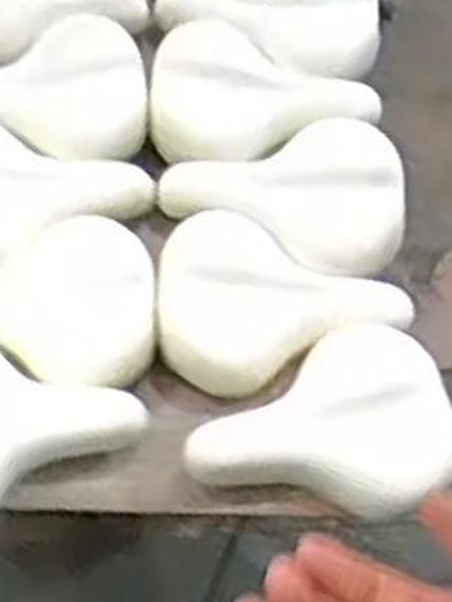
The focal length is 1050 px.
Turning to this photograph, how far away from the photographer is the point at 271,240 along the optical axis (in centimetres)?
109.1

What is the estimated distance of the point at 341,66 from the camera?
1.450 meters

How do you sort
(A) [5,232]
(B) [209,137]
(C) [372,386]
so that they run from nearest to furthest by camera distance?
(C) [372,386], (A) [5,232], (B) [209,137]

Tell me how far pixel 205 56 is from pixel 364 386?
0.454m

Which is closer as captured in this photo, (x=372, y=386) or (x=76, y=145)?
(x=372, y=386)

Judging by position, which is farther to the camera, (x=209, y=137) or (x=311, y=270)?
(x=209, y=137)

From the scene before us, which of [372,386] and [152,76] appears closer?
[372,386]

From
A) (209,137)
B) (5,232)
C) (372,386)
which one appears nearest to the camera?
(372,386)

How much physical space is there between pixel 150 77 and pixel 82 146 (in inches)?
4.59

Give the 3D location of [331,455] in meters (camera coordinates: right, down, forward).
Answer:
(0.100, 0.148, 1.009)

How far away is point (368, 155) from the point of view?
1202 millimetres

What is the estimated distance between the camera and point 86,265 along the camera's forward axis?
1.080m

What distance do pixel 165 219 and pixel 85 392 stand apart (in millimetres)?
257

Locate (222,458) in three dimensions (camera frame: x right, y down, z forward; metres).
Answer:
(-0.003, 0.150, 0.994)

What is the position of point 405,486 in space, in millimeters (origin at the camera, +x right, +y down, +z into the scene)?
(171, 178, 1007)

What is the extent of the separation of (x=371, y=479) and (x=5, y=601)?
0.659m

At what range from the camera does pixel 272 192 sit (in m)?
1.238

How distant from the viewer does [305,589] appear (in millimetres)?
396

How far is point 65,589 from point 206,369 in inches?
20.72

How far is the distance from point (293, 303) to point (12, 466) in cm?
33.1

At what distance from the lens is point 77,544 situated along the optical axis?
4.847ft

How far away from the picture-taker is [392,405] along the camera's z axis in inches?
39.93

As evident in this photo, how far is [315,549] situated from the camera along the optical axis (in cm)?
41.2
